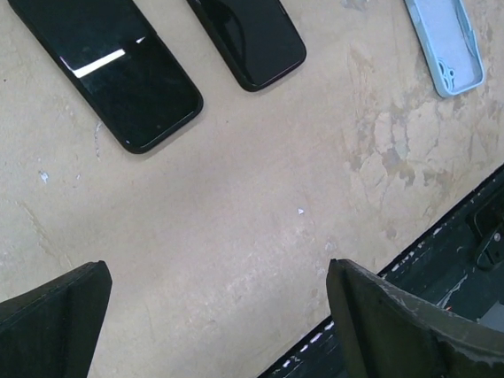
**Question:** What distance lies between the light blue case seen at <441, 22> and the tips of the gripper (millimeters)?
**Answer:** Approximately 438 millimeters.

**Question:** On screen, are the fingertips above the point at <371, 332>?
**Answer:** Yes.

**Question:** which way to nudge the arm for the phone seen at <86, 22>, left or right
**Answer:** From what I can see, left.

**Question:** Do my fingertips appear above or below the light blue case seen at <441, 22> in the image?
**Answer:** In the image, the fingertips are below the light blue case seen at <441, 22>.

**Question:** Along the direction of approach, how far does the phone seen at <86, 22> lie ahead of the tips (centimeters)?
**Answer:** 20.6 centimeters forward.

